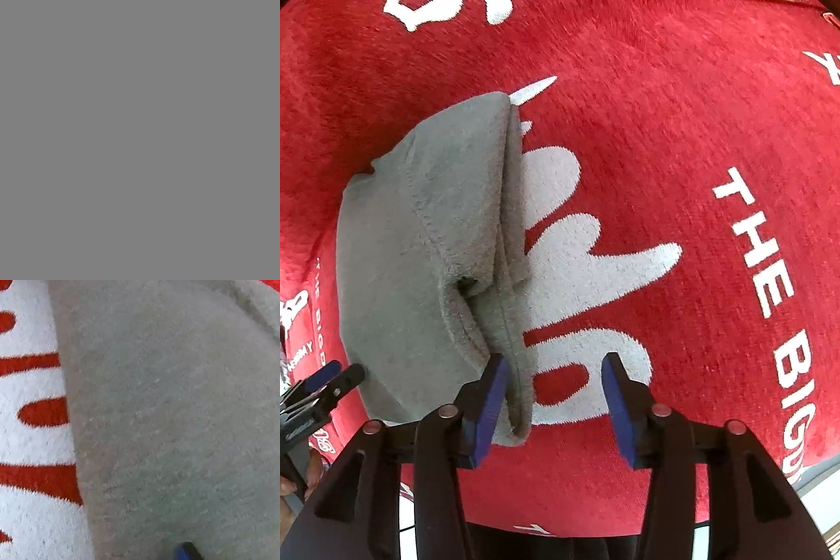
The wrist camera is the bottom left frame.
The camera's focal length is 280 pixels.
> Estimate the true distance between the folded grey garment @ 190,433 and the surface at 114,329. Give it in mm.
69
> Could you estimate how far the surface at 21,508 is from the camera? Give it in mm.
150
> Estimate the distance between the camera and the surface at 100,491. Give it in mm.
126
> Which is closest to the camera between the surface at 47,383 and the surface at 114,329?
surface at 114,329
> Which is more close to camera, the surface at 20,381 or the folded grey garment @ 190,433?
folded grey garment @ 190,433
> Range to the surface at 157,487? Give it in mm.
130
